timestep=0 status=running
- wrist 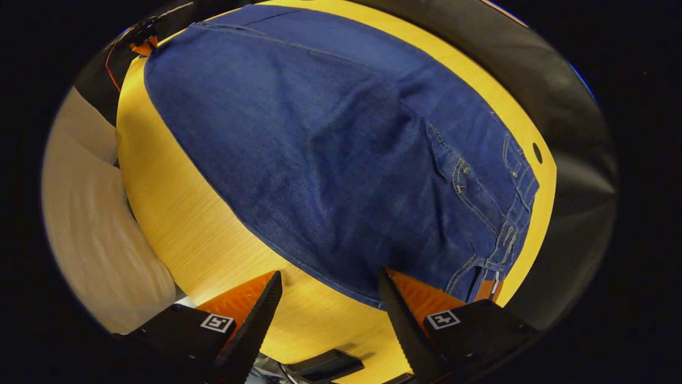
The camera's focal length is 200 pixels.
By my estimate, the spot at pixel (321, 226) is 0.155 metres from the camera.
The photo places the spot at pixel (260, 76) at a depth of 0.169 metres.
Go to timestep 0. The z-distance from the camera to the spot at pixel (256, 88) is 0.167 metres.
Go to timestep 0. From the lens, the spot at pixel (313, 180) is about 0.160 metres away.
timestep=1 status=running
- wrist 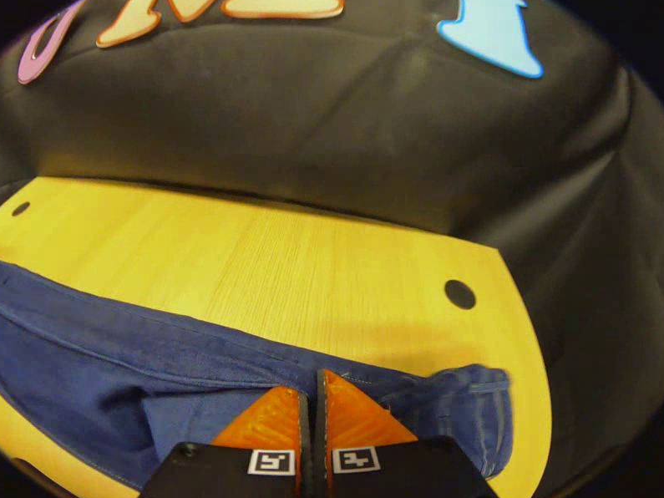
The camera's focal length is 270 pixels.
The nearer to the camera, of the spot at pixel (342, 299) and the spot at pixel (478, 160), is the spot at pixel (342, 299).
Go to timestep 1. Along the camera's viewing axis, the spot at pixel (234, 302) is 0.259 metres out.
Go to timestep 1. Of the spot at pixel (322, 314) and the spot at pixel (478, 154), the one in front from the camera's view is the spot at pixel (322, 314).
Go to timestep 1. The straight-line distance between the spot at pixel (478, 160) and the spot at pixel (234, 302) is 0.398 metres.
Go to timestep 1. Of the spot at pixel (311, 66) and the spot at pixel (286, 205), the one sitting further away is the spot at pixel (286, 205).
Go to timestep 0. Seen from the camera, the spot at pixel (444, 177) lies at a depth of 0.174 metres.
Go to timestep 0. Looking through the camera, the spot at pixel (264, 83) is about 0.168 metres away.
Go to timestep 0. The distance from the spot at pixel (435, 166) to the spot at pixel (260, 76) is 0.224 metres.
